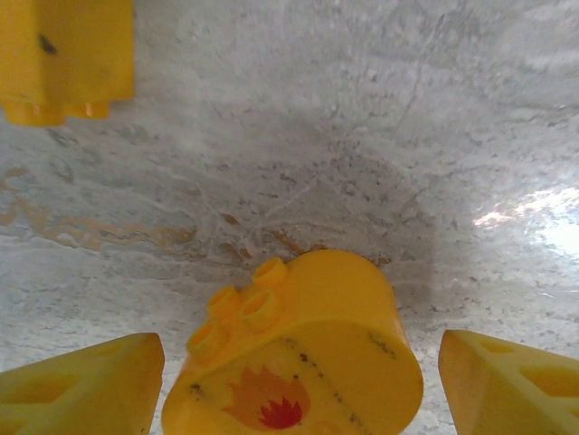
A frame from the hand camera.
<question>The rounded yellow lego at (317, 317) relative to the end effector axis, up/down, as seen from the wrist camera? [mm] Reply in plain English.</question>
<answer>Offset is 23 mm up.</answer>
